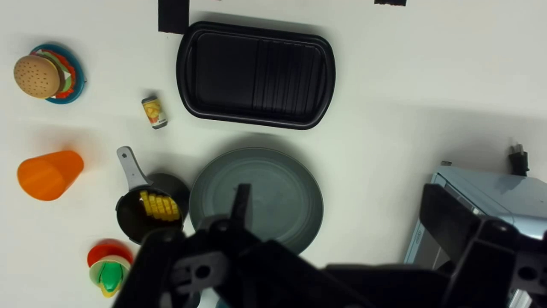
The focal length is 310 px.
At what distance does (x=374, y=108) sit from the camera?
546 millimetres

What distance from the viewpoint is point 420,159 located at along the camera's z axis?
575 mm

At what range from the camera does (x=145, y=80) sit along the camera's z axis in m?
0.540

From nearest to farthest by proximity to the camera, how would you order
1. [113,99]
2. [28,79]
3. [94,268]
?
[28,79] → [113,99] → [94,268]

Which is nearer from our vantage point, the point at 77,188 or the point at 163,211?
the point at 163,211

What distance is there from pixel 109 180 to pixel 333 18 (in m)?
0.505

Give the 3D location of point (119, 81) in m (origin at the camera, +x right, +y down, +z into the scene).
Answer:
(-0.269, -0.127, 0.542)

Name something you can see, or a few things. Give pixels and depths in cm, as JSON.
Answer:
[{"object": "small can", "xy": [154, 112], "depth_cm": 53.1}, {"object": "orange cup", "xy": [49, 175], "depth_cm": 57.6}, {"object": "yellow potato chips", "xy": [161, 206], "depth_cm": 54.5}, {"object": "bowl", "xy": [110, 252], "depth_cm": 64.4}, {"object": "toy burger", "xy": [39, 77], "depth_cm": 47.8}, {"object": "black ridged tray", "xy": [256, 77], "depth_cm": 52.8}]

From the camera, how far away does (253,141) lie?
22.54 inches

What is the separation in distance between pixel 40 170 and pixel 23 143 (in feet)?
0.243

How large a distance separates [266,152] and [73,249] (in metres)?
0.472

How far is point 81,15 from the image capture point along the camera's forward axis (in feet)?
1.665

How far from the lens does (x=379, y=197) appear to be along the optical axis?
604mm

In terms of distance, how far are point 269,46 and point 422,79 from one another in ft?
0.854

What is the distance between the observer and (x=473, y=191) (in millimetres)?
472

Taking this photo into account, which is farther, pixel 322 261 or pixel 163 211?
pixel 322 261

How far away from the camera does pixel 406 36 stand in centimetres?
50.5

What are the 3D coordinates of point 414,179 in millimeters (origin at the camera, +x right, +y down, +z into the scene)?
(262, 47, 590)
